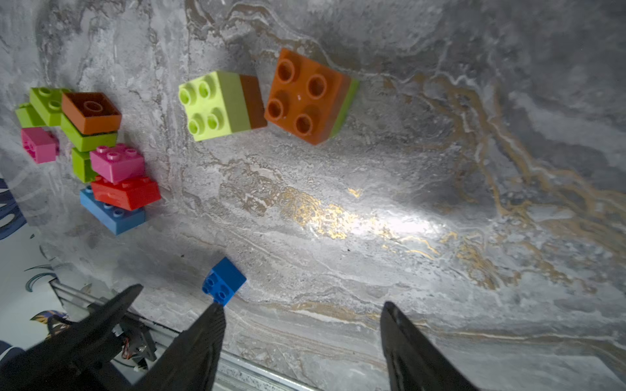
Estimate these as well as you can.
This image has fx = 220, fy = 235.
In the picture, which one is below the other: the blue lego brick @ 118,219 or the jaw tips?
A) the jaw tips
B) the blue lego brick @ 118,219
A) the jaw tips
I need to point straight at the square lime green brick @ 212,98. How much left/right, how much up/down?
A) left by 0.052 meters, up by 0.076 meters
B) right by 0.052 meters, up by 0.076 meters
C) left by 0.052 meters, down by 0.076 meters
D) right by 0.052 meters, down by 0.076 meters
A) left by 0.052 meters, up by 0.076 meters
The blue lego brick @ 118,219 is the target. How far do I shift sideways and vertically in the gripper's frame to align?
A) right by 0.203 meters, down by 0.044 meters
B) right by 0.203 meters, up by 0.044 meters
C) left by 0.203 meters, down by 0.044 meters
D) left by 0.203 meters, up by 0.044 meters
C) left by 0.203 meters, down by 0.044 meters
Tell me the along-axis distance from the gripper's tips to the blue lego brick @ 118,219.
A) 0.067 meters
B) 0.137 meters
B) 0.137 meters
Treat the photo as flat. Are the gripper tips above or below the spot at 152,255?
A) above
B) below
B) below
